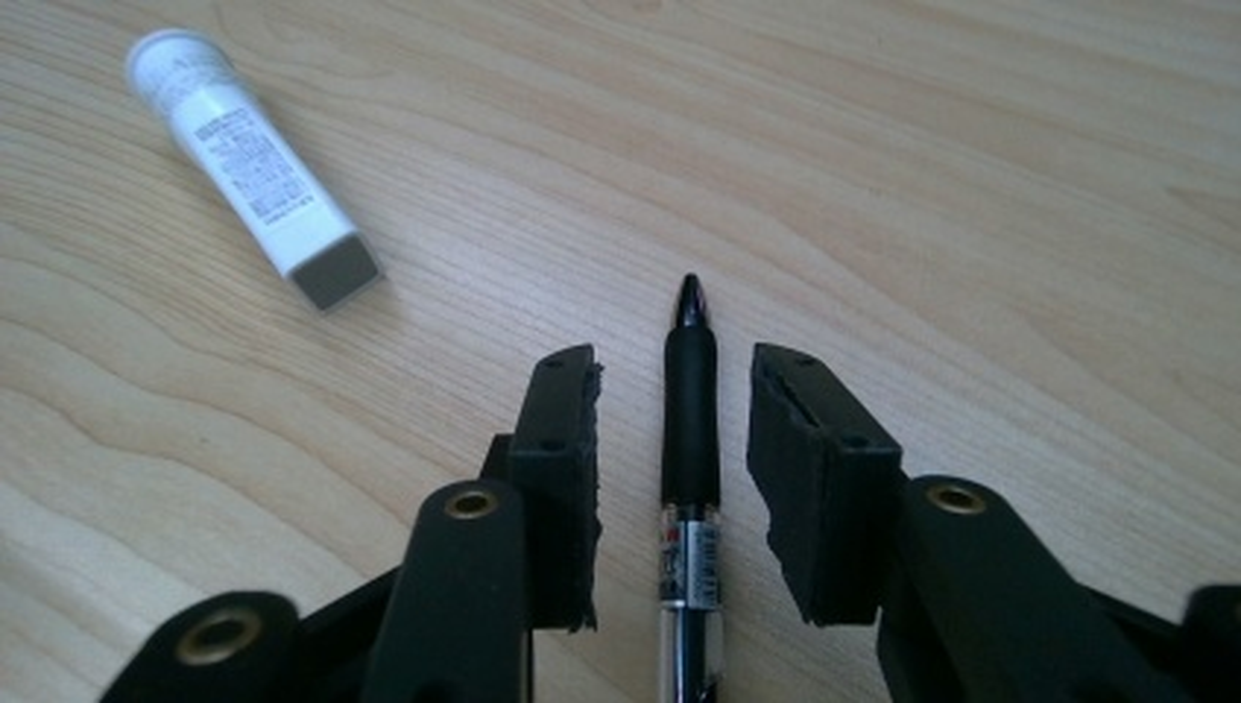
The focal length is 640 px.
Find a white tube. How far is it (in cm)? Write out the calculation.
Position in the image: (250, 162)
Edge pixels: (220, 189), (282, 140)
Apparent span = √((282 - 220)² + (189 - 140)²) = 79 px
Physical span ≈ 1.8 cm
Depth = focal length × physical span / apparent span = 640 × 1.8 / 79 = 14.6 cm
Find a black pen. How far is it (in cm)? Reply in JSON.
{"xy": [689, 426], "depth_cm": 13.1}
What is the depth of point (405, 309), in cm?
15.5
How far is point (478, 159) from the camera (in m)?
0.176
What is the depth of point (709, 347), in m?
0.141
